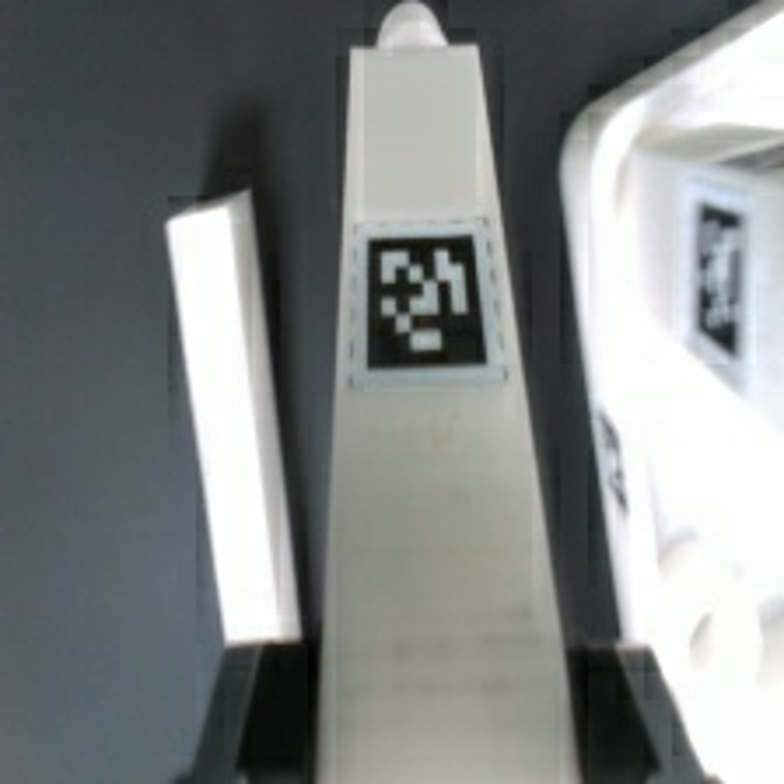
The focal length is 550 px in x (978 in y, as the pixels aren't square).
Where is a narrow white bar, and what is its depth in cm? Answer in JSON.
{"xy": [229, 421], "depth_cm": 19.9}
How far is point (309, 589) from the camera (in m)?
0.241
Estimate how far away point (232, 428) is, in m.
0.200
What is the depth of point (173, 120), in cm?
21.0
